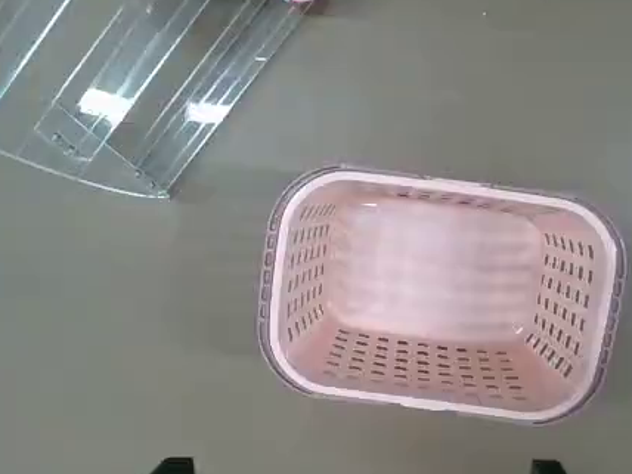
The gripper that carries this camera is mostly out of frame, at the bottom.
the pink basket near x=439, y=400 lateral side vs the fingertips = right
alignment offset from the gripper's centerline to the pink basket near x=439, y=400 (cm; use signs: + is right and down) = (4.0, 9.6)
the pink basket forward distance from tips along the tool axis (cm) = 33.8
